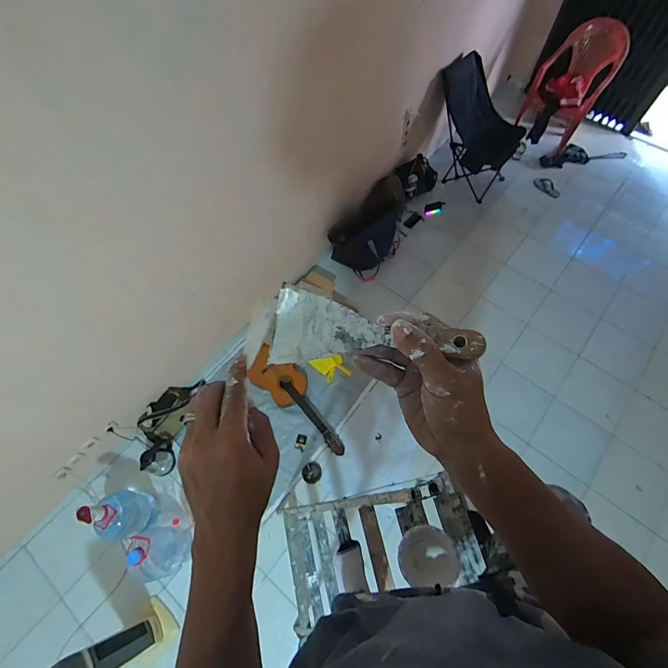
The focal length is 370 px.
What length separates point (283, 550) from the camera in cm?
214.0

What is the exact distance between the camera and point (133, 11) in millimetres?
1553

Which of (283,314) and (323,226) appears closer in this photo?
(283,314)

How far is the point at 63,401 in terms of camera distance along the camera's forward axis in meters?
2.009

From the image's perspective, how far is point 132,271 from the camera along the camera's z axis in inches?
83.89

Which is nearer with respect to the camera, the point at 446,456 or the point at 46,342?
the point at 446,456

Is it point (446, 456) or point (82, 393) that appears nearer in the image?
point (446, 456)

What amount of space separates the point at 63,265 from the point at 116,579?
1.672 metres

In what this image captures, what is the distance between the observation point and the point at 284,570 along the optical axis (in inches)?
82.46

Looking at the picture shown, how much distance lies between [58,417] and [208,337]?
93.3cm

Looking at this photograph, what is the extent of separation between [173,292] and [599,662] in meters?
2.422

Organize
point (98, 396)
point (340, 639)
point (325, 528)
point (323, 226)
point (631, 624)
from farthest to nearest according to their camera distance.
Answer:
1. point (323, 226)
2. point (98, 396)
3. point (325, 528)
4. point (340, 639)
5. point (631, 624)

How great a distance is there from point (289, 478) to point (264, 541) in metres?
0.368

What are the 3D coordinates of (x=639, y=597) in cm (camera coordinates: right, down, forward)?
(25.3, 21.9, 30.7)

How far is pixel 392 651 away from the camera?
1.143 ft

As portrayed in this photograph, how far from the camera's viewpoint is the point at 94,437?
2.150 metres

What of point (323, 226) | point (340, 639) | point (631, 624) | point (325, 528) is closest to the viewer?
point (631, 624)

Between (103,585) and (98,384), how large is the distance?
109.0cm

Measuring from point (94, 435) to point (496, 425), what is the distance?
2.563m

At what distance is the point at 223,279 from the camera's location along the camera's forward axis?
250.4 centimetres

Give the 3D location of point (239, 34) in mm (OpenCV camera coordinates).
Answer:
(-440, -1399, 1726)

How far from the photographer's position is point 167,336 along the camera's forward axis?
92.93 inches

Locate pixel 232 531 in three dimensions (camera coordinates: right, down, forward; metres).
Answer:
(-0.085, 0.166, 0.311)
